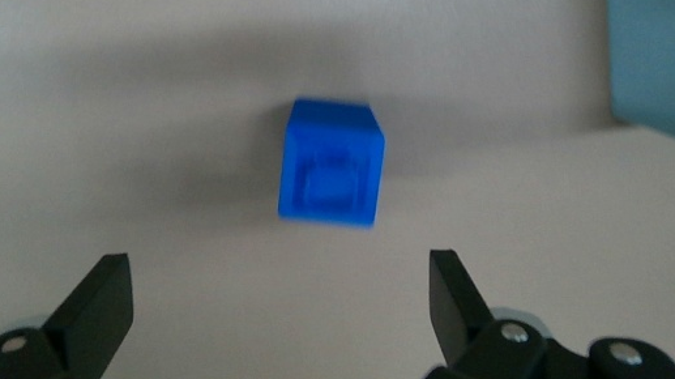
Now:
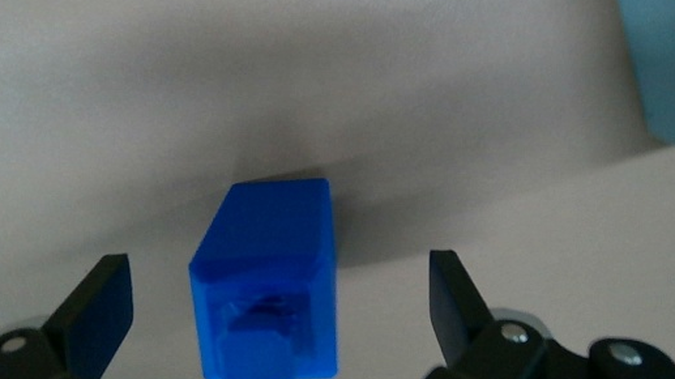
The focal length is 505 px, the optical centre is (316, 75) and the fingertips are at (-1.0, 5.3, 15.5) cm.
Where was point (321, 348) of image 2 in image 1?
[368, 199]
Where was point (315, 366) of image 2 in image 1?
[360, 215]
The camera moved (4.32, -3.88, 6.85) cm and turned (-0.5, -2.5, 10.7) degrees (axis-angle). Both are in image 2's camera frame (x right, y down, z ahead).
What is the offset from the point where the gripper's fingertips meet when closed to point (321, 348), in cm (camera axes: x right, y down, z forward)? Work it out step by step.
Same point in image 1: (368, 199)
Lens distortion: small
With the camera's turn undone = (368, 199) rotated by (0.5, 2.5, -10.7) degrees = (412, 181)
Shift in y = 181 - 348 = -167 px
Pixels from centre = 181 - 75 = 106 px
Depth = (focal length · move down - pixels from centre · move ahead) / shift = (505 · (-3.88) - 106 · 6.85) / (-167) = (-1959.4 - 726.1) / (-167) = -2685.5 / (-167) = 16.1 cm
Right of the camera = (x - centre x) · depth / focal length = (321 - 316) · 16.1 / 505 = 0.2 cm
Down from the camera = (y - centre y) · depth / focal length = (348 - 75) · 16.1 / 505 = 8.7 cm
From the fingertips = (right, down, depth) - fingertips = (0.2, 8.7, 16.1) - (-1.0, 5.3, 15.5) = (1.2, 3.4, 0.6) cm
Between the fingers? no
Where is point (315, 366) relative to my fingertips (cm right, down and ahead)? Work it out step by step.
Same point in image 1: (360, 215)
Lens distortion: small
With the camera's turn undone = (360, 215) rotated by (0.5, 2.5, -10.7) degrees = (407, 198)
Shift in y = 198 - 366 = -168 px
Pixels from centre = 198 - 75 = 123 px
Depth = (focal length · move down - pixels from centre · move ahead) / shift = (505 · (-3.88) - 123 · 6.85) / (-168) = (-1959.4 - 842.55) / (-168) = -2801.95 / (-168) = 16.7 cm
Right of the camera = (x - centre x) · depth / focal length = (315 - 316) · 16.7 / 505 = 0.0 cm
Down from the camera = (y - centre y) · depth / focal length = (366 - 75) · 16.7 / 505 = 9.6 cm
From the fingertips = (right, down, depth) - fingertips = (0.0, 9.6, 16.7) - (-1.0, 5.3, 15.5) = (1.0, 4.3, 1.2) cm
Between the fingers? no
